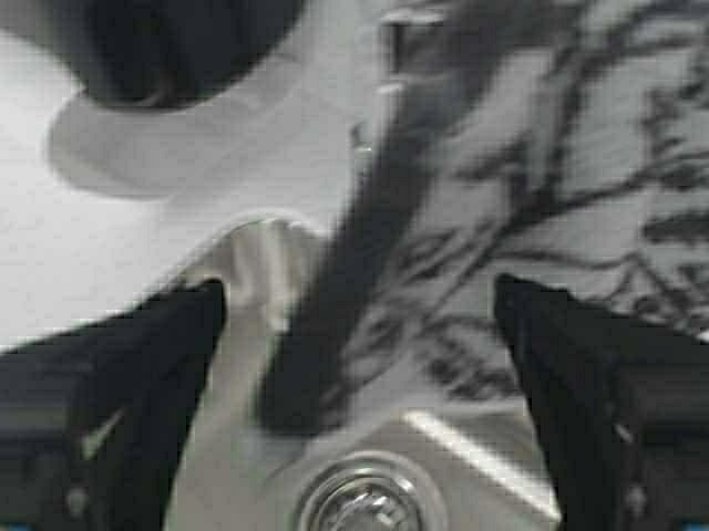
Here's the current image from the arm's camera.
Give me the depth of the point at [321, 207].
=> Roughly 0.460 metres
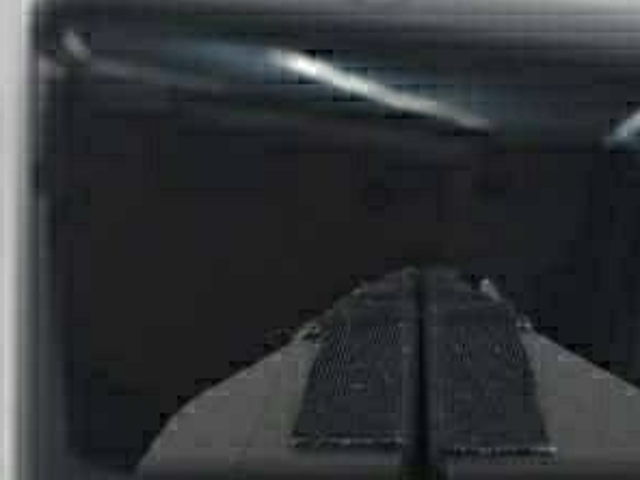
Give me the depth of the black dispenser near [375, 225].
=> Roughly 0.583 metres
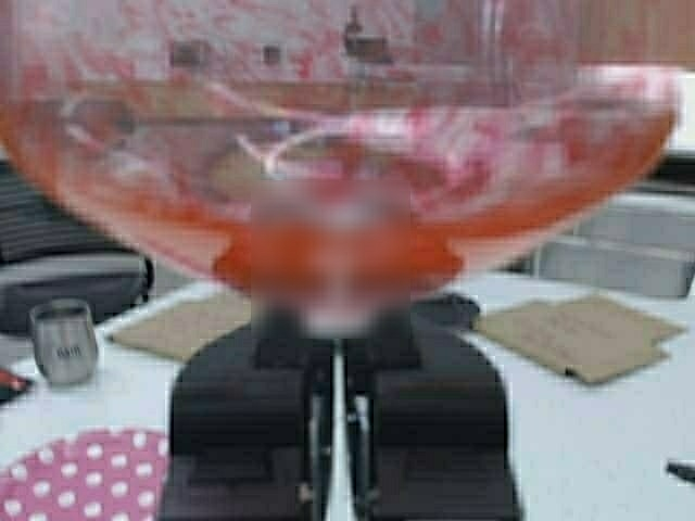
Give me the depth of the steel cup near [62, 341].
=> Roughly 0.960 metres
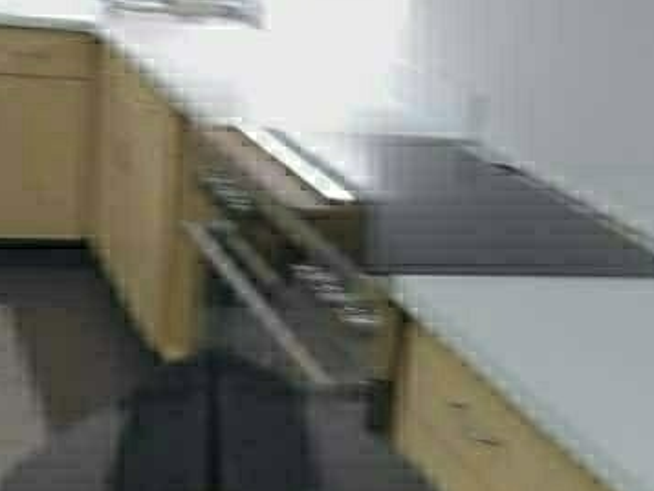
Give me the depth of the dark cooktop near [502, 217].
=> Roughly 2.070 metres
